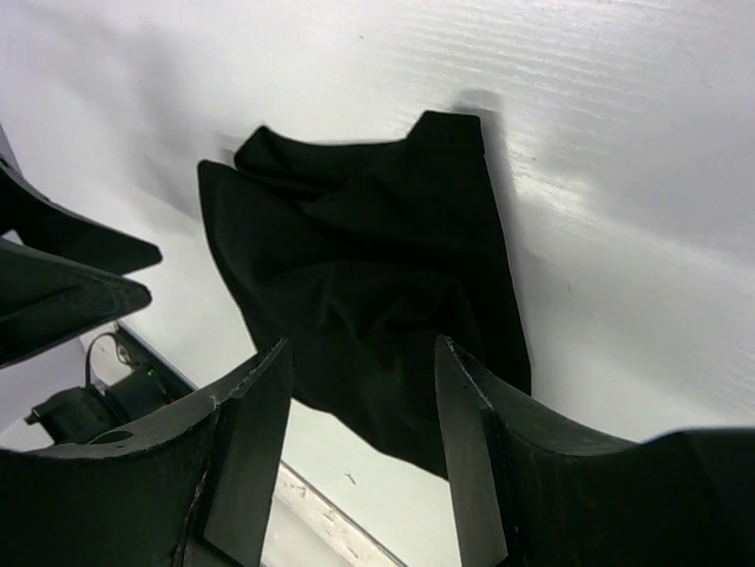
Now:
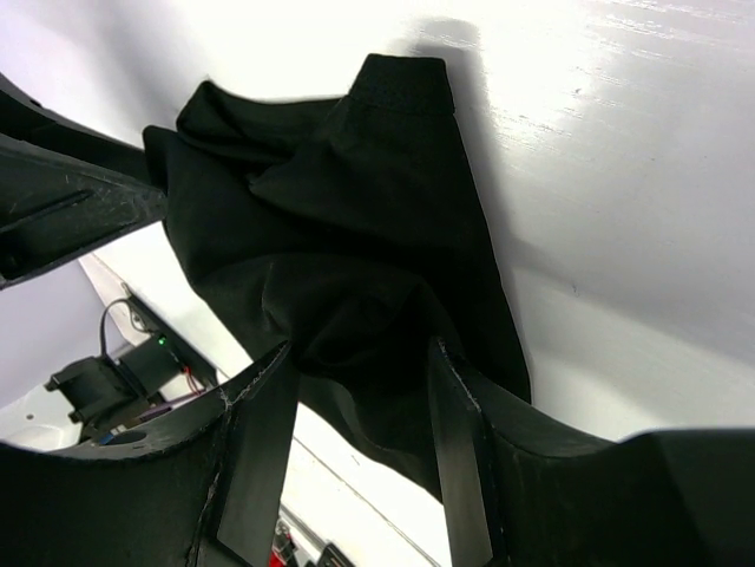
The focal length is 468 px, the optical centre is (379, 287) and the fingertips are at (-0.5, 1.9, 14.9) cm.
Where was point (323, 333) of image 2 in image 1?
[377, 318]
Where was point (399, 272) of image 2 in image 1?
[434, 273]
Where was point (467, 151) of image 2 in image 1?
[492, 183]
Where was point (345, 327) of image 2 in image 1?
[394, 314]
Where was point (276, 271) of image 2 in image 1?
[336, 272]
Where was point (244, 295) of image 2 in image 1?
[306, 294]
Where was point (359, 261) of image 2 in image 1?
[400, 266]
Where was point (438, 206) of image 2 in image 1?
[468, 222]
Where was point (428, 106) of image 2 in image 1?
[468, 149]
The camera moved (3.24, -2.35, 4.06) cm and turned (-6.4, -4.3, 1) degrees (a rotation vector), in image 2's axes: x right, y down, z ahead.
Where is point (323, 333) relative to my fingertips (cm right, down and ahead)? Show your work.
Same point in image 1: (377, 318)
Lens distortion: small
Corrected for the turn = (377, 318) rotated by (6.4, 4.3, -1) degrees = (412, 265)
Parallax in x = 412 - 323 = 89 px
Pixels from centre = 412 - 379 = 33 px
Depth = (focal length * move right - pixels from centre * move ahead) / parallax = (468 * 3.24 - 33 * 4.06) / 89 = (1516.32 - 133.98) / 89 = 1382.34 / 89 = 15.5 cm
Right of the camera = (x - centre x) * depth / focal length = (323 - 379) * 15.5 / 468 = -1.9 cm
Down from the camera = (y - centre y) * depth / focal length = (333 - 287) * 15.5 / 468 = 1.5 cm
From the fingertips = (right, down, depth) - fingertips = (-1.9, 1.5, 15.5) - (-0.5, 1.9, 14.9) = (-1.4, -0.4, 0.6) cm
Between the fingers? maybe
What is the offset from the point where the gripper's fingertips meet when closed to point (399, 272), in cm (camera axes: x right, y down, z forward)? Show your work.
Same point in image 1: (434, 273)
Lens distortion: small
Corrected for the turn = (434, 273) rotated by (6.4, 4.3, -1) degrees = (470, 218)
Parallax in x = 470 - 399 = 71 px
Pixels from centre = 470 - 379 = 91 px
Depth = (focal length * move right - pixels from centre * move ahead) / parallax = (468 * 3.24 - 91 * 4.06) / 71 = (1516.32 - 369.46) / 71 = 1146.86 / 71 = 16.2 cm
Right of the camera = (x - centre x) * depth / focal length = (399 - 379) * 16.2 / 468 = 0.7 cm
Down from the camera = (y - centre y) * depth / focal length = (272 - 287) * 16.2 / 468 = -0.5 cm
From the fingertips = (right, down, depth) - fingertips = (0.7, -0.5, 16.2) - (-0.5, 1.9, 14.9) = (1.2, -2.4, 1.3) cm
Between the fingers? no
